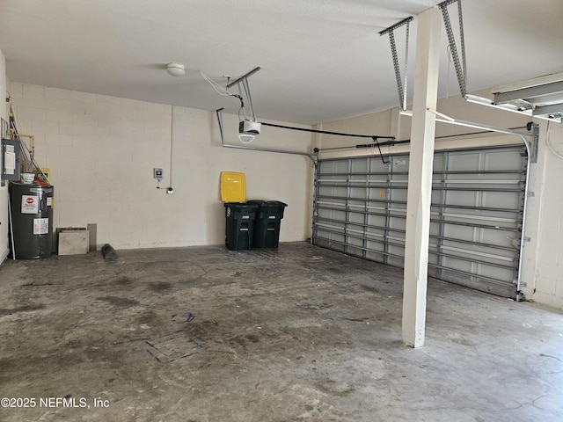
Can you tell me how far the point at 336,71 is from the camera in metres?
4.60

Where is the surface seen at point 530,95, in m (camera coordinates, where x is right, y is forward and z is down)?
(2.24, 3.17, -1.04)

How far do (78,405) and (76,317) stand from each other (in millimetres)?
1496

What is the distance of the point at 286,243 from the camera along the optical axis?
27.0ft

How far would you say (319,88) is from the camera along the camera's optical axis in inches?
212

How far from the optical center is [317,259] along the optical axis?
6.57m

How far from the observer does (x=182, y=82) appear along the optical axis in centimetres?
530

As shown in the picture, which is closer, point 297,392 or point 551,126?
point 297,392

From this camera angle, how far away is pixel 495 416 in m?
2.13

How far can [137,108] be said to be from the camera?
6684 millimetres

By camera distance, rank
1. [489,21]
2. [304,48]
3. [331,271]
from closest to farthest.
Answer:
[489,21] → [304,48] → [331,271]

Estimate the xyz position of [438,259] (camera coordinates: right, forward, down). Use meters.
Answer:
(2.51, 5.61, 0.78)

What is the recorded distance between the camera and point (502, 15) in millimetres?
2980

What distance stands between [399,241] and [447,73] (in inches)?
115

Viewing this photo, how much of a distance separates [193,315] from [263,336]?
851 mm

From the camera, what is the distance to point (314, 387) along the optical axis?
7.75 feet

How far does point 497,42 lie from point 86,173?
641 cm

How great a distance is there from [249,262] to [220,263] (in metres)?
0.50

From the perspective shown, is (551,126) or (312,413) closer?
(312,413)

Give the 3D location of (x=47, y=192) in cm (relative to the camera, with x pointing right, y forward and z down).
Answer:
(-369, 554, -29)

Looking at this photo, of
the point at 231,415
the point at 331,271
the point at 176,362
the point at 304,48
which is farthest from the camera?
the point at 331,271

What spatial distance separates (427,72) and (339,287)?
291cm
